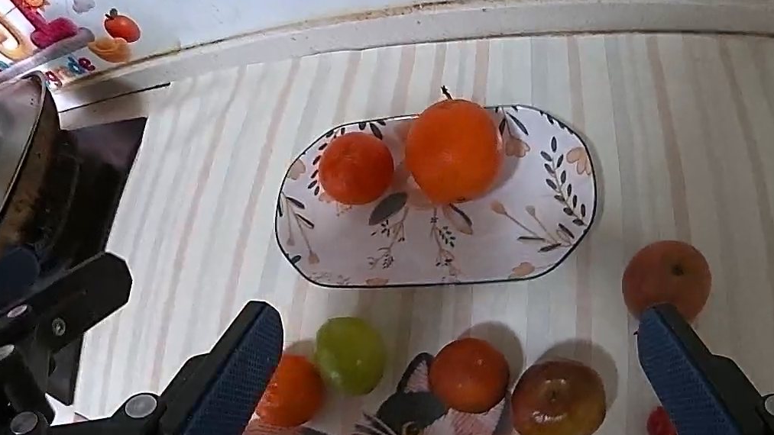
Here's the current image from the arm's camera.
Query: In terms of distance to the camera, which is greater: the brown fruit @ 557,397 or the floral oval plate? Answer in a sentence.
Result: The floral oval plate lies farther out.
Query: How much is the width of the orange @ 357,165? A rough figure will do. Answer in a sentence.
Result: I'd put it at 6 cm.
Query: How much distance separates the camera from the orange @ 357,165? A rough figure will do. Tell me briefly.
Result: Roughly 38 cm.
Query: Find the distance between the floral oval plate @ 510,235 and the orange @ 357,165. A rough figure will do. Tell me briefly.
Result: roughly 13 cm
